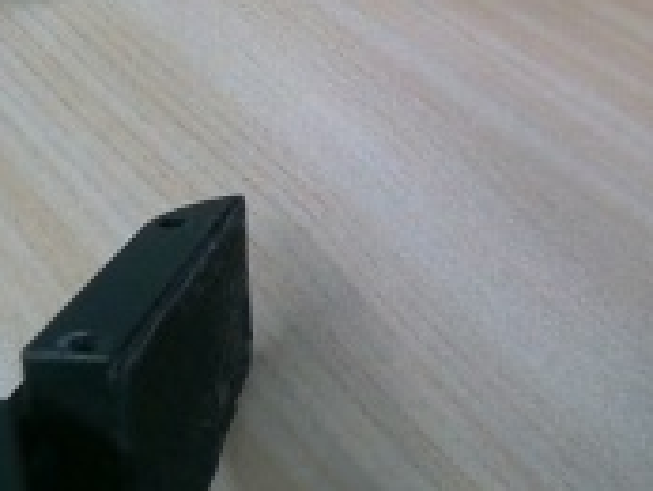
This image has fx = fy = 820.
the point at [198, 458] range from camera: 8.0 cm.
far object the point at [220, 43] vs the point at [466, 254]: The point at [220, 43].
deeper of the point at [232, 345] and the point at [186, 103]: The point at [186, 103].
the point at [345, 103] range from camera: 12.5 cm.
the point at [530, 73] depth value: 12.4 cm.
